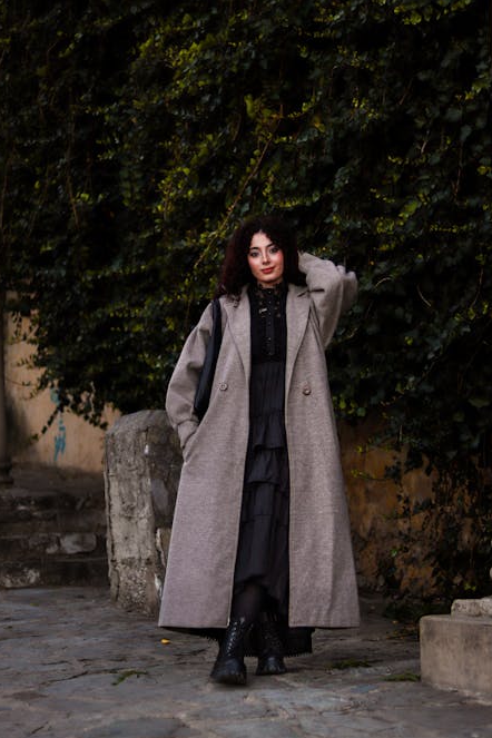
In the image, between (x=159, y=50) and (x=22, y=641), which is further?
(x=159, y=50)

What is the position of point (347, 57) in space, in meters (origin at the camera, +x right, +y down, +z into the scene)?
(0.46, -1.41, 5.61)

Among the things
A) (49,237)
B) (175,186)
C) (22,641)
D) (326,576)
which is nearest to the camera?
(326,576)

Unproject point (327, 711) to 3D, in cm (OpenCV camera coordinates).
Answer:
(25, 105, 376)

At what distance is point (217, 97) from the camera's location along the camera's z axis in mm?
6494

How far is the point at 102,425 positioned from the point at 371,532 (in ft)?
8.37

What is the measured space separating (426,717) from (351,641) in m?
1.64

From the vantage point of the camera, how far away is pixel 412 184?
541cm

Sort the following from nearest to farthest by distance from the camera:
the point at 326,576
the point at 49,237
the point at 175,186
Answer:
the point at 326,576 < the point at 175,186 < the point at 49,237

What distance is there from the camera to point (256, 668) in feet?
15.2

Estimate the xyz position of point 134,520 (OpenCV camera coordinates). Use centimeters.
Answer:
(-58, 79, 640)

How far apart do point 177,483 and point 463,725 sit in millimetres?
2967

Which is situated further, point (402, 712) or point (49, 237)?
point (49, 237)

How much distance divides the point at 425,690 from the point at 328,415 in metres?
1.05

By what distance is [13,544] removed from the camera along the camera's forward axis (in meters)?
8.20

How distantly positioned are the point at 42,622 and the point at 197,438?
84.0 inches

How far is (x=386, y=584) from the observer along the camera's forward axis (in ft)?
21.0

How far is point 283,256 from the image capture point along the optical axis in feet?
15.2

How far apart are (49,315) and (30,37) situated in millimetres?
1826

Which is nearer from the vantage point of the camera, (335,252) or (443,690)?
(443,690)

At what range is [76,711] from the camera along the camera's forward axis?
388cm

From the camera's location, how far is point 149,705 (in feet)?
12.9

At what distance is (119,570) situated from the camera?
6.59m
